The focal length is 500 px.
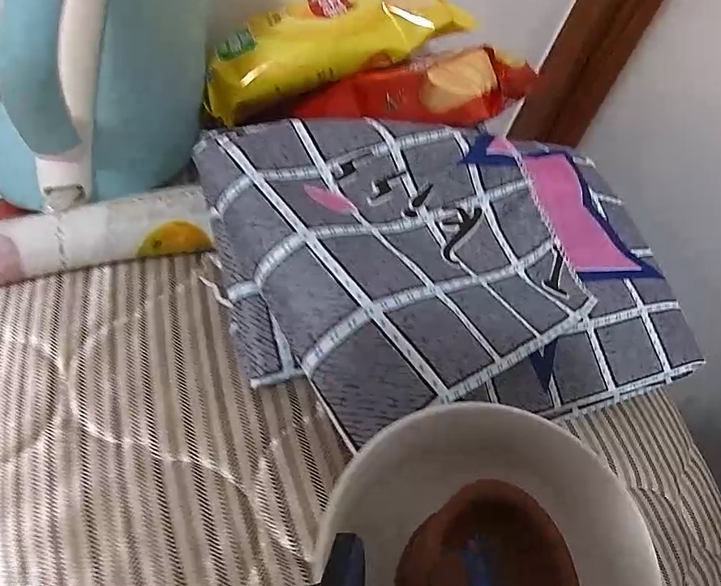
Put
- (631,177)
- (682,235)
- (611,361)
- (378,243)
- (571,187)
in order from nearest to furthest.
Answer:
(378,243) → (611,361) → (571,187) → (682,235) → (631,177)

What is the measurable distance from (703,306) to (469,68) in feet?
0.96

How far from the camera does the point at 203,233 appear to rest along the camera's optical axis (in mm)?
251

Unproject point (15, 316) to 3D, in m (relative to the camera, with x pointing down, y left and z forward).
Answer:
(-0.001, 0.177, 0.212)

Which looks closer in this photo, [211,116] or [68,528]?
[68,528]

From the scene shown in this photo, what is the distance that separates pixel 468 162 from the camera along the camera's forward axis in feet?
0.87

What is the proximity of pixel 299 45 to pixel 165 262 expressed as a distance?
163mm

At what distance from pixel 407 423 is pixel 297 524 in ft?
0.22

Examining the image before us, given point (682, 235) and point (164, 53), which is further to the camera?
point (682, 235)

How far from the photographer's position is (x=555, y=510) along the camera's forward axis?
0.16 metres

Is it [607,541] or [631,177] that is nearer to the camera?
[607,541]

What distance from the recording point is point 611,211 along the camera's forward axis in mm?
302

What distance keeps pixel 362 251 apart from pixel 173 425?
0.11m

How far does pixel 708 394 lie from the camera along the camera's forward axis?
1.197 ft

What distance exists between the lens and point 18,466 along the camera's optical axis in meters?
0.16

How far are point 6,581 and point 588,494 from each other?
0.744ft

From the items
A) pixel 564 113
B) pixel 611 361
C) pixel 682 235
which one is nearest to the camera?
pixel 611 361

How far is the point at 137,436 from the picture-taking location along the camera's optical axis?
187mm

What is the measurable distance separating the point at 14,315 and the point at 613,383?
0.33 m

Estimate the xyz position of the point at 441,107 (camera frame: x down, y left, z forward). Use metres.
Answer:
(-0.110, -0.043, 0.275)

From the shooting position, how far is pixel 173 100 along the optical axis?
0.865ft

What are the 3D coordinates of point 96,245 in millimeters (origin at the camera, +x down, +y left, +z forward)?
(-31, 133, 230)

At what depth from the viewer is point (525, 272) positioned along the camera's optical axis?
0.867 ft
